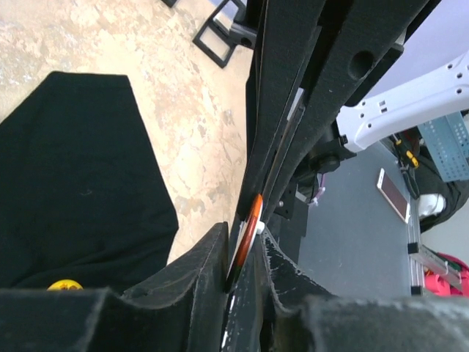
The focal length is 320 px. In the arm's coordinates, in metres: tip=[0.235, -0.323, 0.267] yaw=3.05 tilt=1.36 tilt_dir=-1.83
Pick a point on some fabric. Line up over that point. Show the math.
Fabric: pixel (59, 210)
Going straight down, the gripper lands at: (241, 229)
Offset right in the image ~ -0.052 m
Offset up in the image ~ 0.066 m
Image right, in the arm's axes = (cos(yaw), sin(yaw)) = (cos(3.05), sin(3.05)) = (-0.996, 0.091)
Image up, in the arm's axes = (-sin(yaw), cos(yaw)) = (-0.091, -0.996)
Move = offset right * image right + offset up * image up = -0.052 * (-0.996, 0.091) + 0.066 * (-0.091, -0.996) = (0.046, -0.070) m
New position = tip + move = (0.235, -0.323) + (0.046, -0.070) = (0.281, -0.393) m
Distance to move = sqrt(0.046**2 + (-0.070)**2) = 0.084 m
Lined up already (within 0.02 m)? 0.084 >= 0.02, so no
